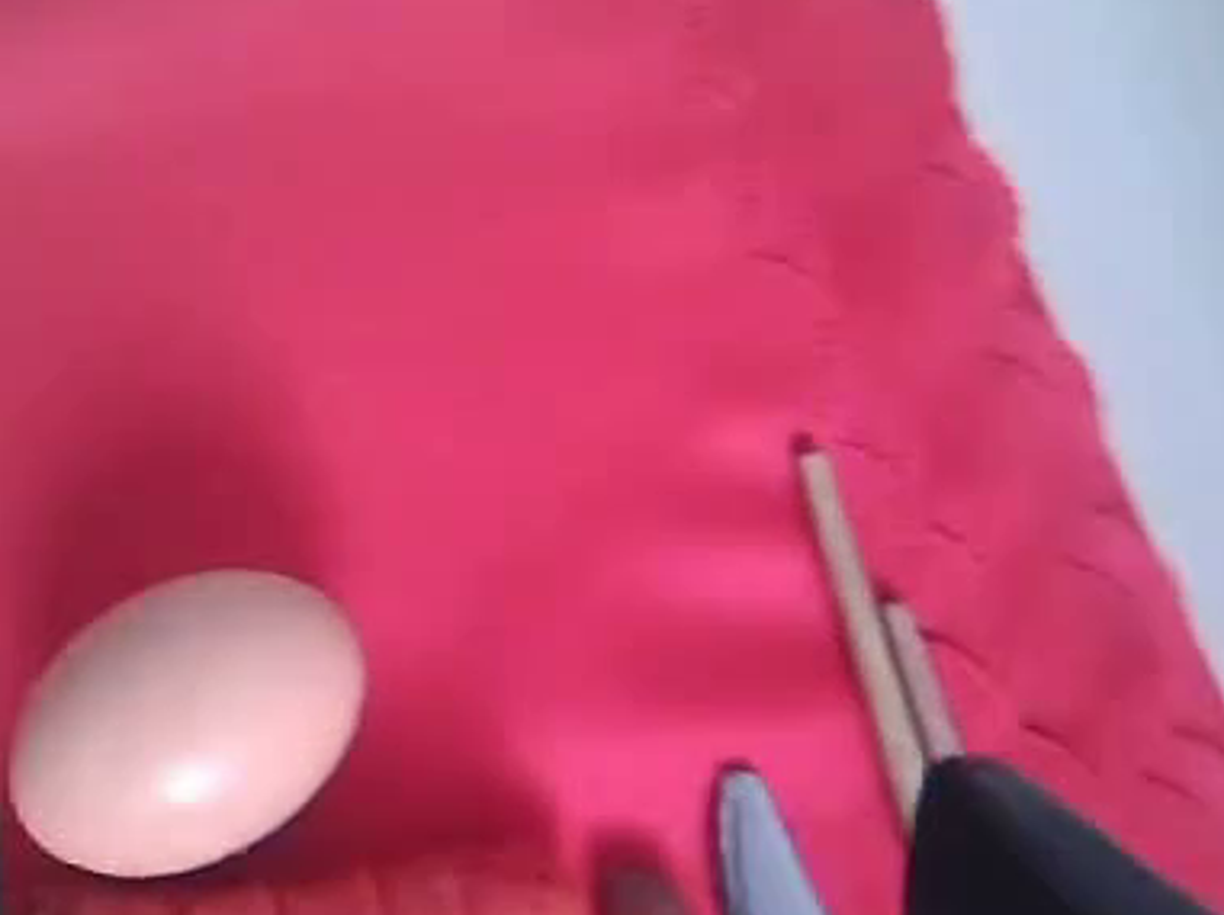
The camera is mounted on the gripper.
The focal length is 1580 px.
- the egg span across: 2.3 inches
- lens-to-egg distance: 9.2 inches
